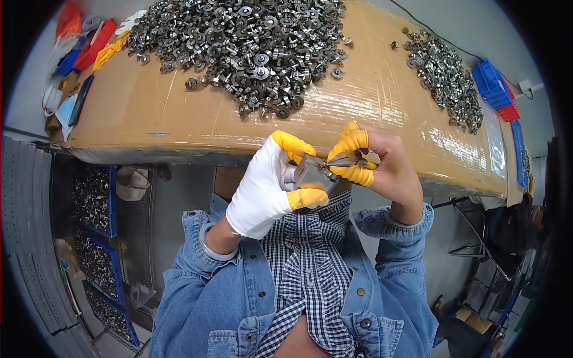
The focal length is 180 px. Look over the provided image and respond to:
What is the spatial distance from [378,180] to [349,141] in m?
0.053

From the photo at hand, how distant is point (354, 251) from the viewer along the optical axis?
366mm

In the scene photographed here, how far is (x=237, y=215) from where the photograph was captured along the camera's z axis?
0.671 ft

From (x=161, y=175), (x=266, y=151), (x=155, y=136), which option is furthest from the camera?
(x=161, y=175)

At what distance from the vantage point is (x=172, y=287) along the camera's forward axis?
0.222 metres

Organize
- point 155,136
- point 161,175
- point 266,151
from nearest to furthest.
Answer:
1. point 266,151
2. point 155,136
3. point 161,175

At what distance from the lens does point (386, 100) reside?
0.270 metres

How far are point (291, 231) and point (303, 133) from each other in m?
0.218

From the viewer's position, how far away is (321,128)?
268 millimetres

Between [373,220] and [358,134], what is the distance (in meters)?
0.201

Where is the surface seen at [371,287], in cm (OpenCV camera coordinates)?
(14.0, 15.7, 22.0)

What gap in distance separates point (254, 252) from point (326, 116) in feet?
0.840

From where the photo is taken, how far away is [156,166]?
86.3 cm

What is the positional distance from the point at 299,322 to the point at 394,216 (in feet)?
0.673

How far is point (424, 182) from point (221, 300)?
413 mm

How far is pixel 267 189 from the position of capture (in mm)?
193

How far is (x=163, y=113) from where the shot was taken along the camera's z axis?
0.860 feet

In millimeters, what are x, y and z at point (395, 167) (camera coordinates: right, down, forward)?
(120, -17, 162)

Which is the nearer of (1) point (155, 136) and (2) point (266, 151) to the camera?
(2) point (266, 151)

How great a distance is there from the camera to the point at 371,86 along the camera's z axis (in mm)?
270

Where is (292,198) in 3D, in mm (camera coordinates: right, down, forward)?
(14, 15, 191)
